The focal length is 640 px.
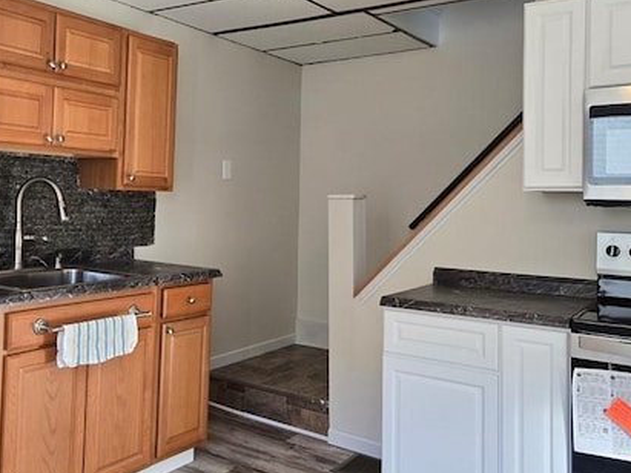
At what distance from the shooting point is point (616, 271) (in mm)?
2637

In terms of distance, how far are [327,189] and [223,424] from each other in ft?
6.27

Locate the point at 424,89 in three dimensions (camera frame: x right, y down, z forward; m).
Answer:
(0.73, -0.99, 4.37)

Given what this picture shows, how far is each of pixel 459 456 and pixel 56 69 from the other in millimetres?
2224

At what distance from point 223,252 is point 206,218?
0.29 metres

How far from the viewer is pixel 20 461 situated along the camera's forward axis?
2271mm

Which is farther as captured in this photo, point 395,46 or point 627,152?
point 395,46

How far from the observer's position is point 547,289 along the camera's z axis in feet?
9.62

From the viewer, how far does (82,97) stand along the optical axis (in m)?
2.71

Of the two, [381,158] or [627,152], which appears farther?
[381,158]

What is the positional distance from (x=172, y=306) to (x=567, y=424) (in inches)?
63.6

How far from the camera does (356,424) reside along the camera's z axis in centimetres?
338

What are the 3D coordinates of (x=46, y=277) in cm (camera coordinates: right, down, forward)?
(-124, 19, 290)

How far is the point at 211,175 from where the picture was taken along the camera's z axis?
403cm

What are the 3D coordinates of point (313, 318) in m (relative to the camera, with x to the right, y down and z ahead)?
(-0.02, 0.61, 4.90)

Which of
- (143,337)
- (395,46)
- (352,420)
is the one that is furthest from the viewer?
(395,46)

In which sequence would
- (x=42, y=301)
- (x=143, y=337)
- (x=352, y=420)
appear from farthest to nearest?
(x=352, y=420) > (x=143, y=337) > (x=42, y=301)

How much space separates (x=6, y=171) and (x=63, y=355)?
0.95 meters

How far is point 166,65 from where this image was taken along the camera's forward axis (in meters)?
3.14

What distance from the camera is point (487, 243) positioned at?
3.07m

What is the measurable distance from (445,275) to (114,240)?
1.70 m

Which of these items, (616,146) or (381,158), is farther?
(381,158)

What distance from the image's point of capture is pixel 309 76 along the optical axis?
482 cm
